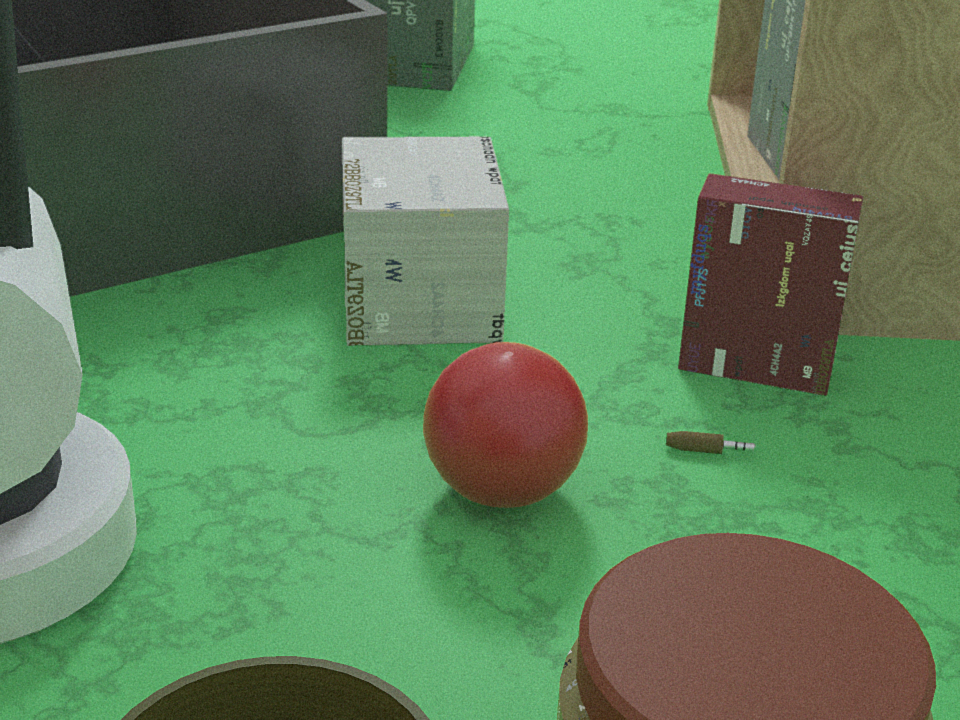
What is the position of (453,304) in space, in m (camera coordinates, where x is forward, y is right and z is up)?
(0.700, -0.013, 0.027)

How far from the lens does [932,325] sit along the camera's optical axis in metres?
0.726

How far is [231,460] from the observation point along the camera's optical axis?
0.623 metres

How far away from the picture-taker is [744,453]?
63.9 cm

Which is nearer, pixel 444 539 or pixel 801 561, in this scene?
pixel 801 561

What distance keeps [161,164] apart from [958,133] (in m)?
0.385

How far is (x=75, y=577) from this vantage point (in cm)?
52.6

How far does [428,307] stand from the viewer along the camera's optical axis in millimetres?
700

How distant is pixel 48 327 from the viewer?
473 millimetres

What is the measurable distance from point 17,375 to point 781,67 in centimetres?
52.4

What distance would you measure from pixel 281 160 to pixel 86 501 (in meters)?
0.284

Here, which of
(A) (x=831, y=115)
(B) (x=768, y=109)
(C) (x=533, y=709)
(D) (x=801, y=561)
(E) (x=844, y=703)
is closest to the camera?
(E) (x=844, y=703)

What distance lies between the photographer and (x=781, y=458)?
25.05 inches

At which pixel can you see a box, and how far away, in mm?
[424, 241], 681 mm

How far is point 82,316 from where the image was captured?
72.4cm

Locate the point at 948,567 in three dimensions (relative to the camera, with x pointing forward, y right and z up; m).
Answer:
(0.575, 0.184, -0.081)

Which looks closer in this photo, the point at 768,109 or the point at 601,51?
the point at 768,109

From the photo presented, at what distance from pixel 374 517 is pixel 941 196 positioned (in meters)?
0.312
